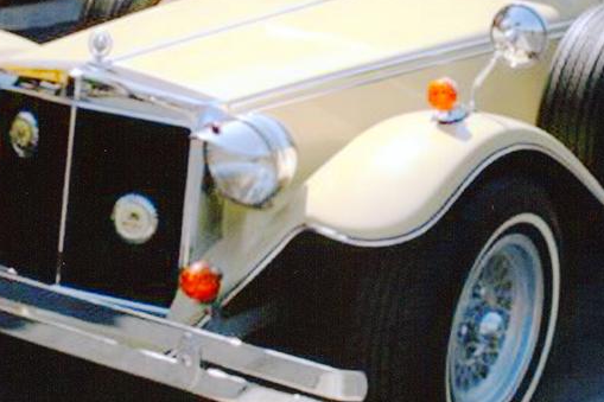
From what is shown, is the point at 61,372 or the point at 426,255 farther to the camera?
the point at 61,372

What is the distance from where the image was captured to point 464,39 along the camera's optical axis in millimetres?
4677

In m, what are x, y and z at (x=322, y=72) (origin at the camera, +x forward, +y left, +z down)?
(4.29, -0.06, -0.37)

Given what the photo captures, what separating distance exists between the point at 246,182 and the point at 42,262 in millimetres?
789

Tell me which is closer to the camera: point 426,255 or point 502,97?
point 426,255

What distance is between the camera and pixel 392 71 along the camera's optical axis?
174 inches

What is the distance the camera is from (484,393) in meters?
4.21

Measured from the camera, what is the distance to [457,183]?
381 centimetres

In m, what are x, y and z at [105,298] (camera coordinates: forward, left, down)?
(4.15, 0.54, 0.27)

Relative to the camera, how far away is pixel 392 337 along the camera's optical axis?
3.79 m

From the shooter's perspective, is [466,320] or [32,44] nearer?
[466,320]

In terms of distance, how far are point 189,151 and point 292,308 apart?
1.96 feet

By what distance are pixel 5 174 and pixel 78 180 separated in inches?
11.4

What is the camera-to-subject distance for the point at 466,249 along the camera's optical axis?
389 centimetres

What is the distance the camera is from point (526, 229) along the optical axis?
4.15m

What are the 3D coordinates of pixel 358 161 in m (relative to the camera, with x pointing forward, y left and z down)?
(3.88, -0.15, -0.10)

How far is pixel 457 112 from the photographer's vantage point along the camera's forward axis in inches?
157

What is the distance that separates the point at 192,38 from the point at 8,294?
1.05 m

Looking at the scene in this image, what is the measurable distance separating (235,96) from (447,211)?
0.67m

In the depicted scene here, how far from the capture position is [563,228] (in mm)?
4618

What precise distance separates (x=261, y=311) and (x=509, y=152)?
0.80 metres
